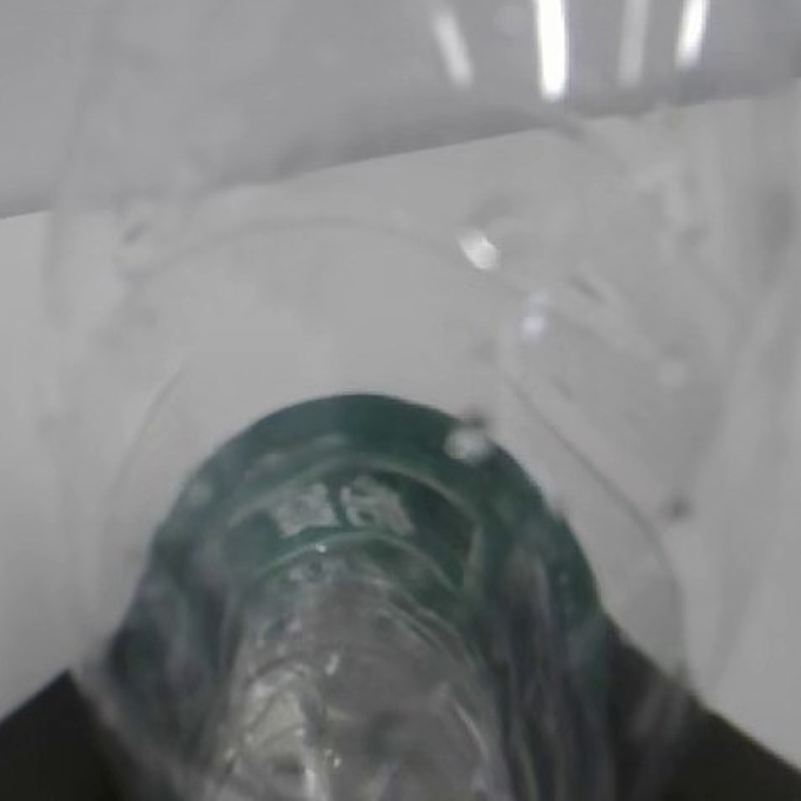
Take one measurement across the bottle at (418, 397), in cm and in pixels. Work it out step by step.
Real size ≈ 21.2 cm
Endpoints: (56, 397), (780, 397)
Size in the image = 780 - 56 = 724 px
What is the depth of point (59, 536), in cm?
19.0
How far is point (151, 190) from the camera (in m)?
0.315
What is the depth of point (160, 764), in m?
0.069
